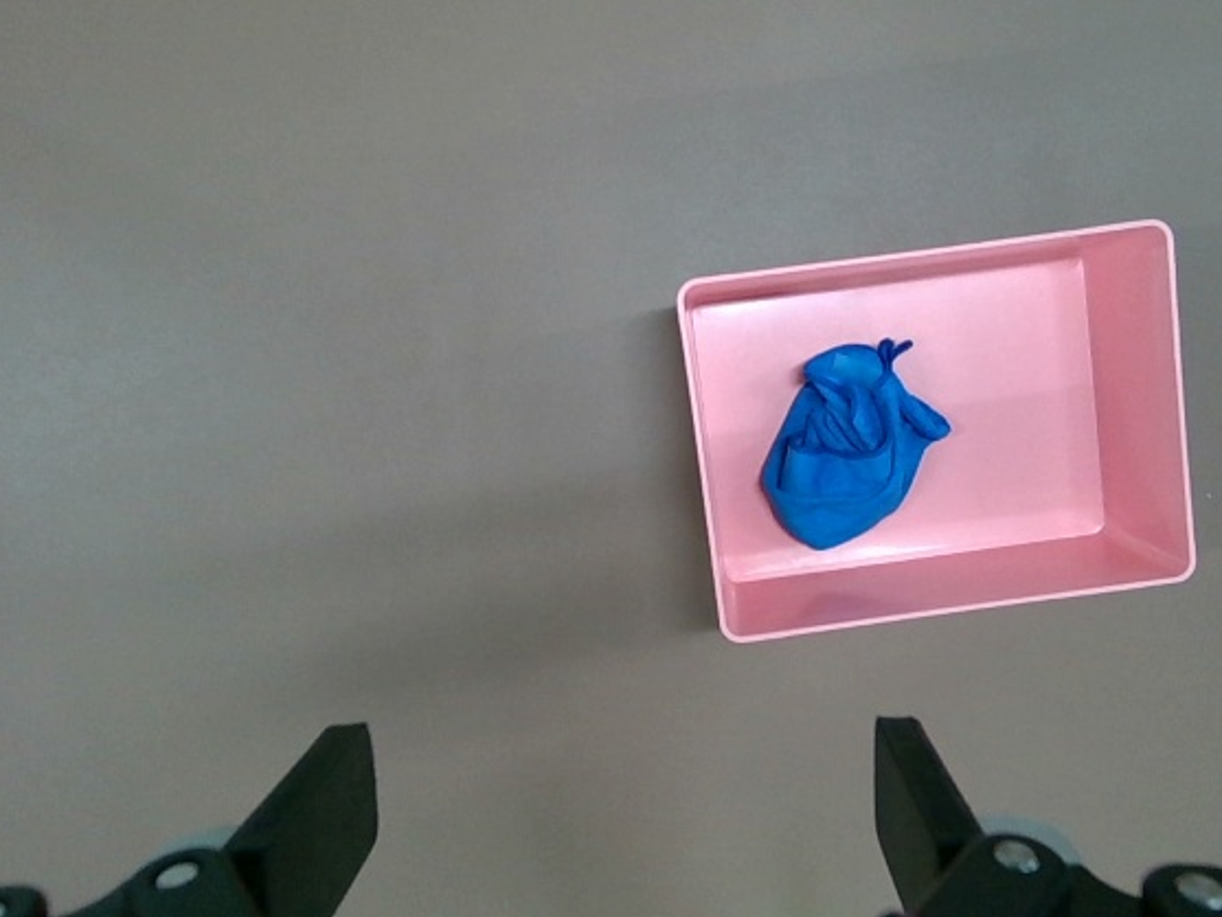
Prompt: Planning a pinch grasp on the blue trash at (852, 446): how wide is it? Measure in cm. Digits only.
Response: 10.6

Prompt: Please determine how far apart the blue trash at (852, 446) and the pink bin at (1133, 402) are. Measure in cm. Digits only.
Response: 19.9

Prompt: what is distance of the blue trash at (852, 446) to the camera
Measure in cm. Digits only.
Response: 61.1

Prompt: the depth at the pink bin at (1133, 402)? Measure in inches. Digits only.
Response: 23.5

